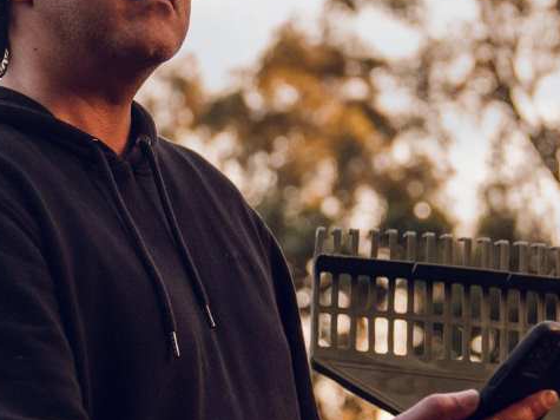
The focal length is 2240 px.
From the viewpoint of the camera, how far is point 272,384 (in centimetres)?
266

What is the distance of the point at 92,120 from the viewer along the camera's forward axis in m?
2.66

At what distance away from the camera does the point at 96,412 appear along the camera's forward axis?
7.80 feet

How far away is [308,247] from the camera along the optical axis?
62.0 feet

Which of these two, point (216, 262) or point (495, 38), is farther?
point (495, 38)

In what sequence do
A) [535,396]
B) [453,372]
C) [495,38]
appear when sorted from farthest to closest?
[495,38]
[453,372]
[535,396]

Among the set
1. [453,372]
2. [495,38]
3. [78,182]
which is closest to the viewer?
[78,182]

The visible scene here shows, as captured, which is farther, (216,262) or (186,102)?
(186,102)

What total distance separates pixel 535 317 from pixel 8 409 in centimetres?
130

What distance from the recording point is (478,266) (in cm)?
330

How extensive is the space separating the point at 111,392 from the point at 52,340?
15 centimetres

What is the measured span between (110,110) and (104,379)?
0.43 meters

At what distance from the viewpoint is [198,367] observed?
96.1 inches

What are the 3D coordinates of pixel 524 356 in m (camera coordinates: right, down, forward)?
(0.22, 0.13, 2.03)

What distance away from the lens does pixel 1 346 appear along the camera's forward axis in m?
2.23

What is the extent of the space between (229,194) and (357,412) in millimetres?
17223

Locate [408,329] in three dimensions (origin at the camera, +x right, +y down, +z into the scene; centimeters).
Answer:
(18, 16, 311)

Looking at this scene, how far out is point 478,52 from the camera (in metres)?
19.4

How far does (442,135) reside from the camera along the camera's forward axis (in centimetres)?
1975

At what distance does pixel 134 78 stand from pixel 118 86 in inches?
0.9

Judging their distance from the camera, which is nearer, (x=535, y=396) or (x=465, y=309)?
(x=535, y=396)

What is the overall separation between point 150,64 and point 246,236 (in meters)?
0.37

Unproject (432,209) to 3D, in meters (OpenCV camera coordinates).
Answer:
(1.31, -0.01, 19.51)
